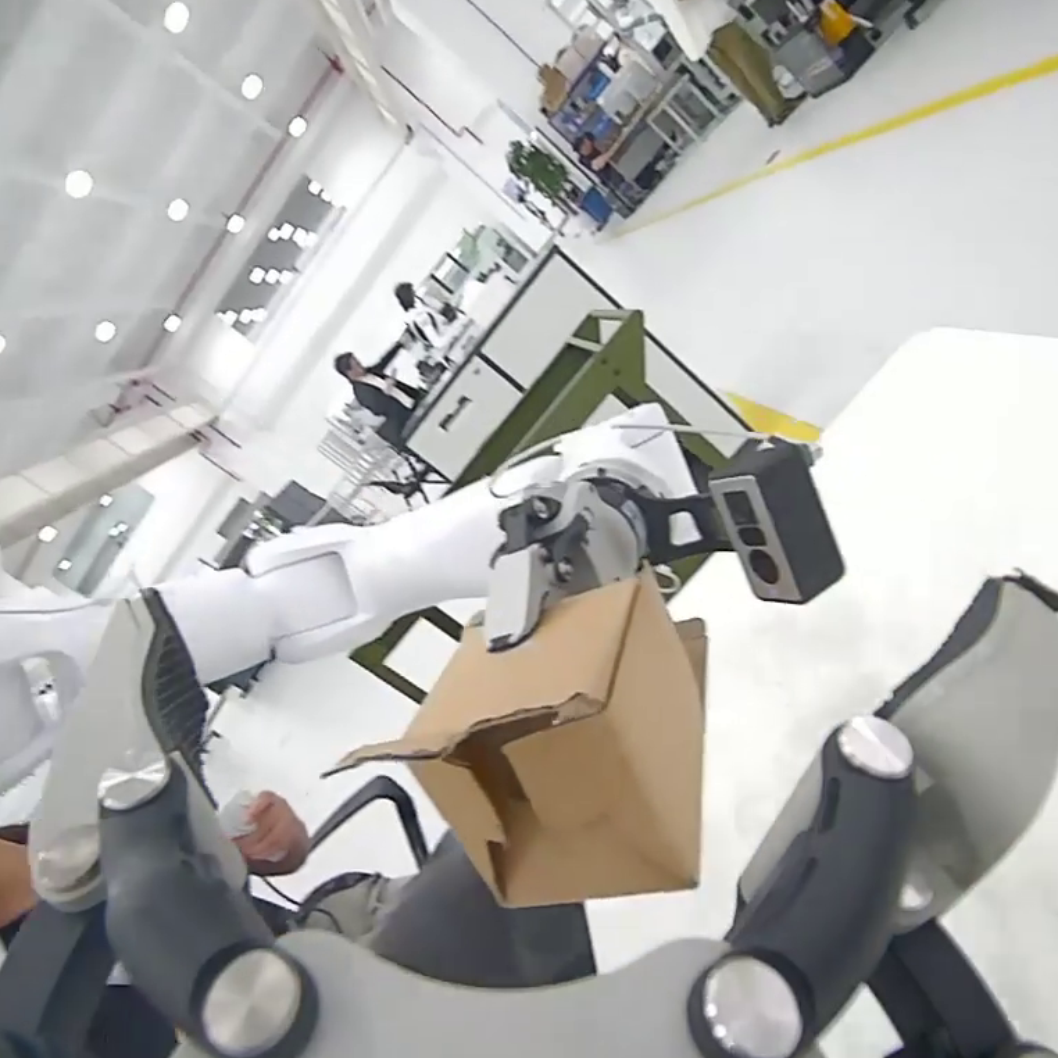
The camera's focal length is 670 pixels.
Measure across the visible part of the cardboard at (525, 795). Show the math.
Actual span ≈ 9.5 cm
Opposite edges: (510, 650), (538, 904)
Span in the image = √((538 − 510)² + (904 − 650)²) = 256 px
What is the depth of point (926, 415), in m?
0.570
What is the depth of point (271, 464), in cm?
608.5
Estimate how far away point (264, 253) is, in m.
6.109
